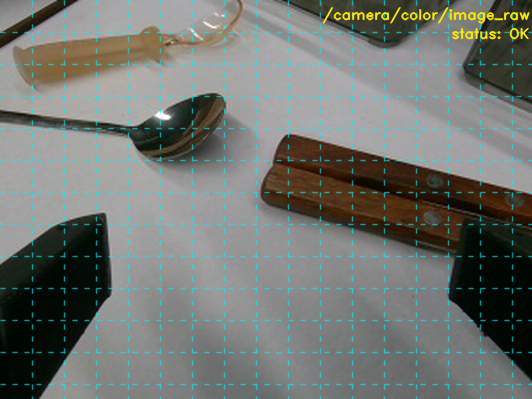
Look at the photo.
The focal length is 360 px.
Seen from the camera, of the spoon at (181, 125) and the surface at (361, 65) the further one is the surface at (361, 65).
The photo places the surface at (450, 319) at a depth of 11.7 cm.
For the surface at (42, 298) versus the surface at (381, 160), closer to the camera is the surface at (42, 298).
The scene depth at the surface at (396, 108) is 17.3 cm.
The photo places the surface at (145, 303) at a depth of 12.2 cm.
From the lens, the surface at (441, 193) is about 13.4 cm away.
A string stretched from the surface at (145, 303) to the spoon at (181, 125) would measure 7.3 cm.
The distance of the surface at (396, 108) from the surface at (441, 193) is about 5.7 cm.
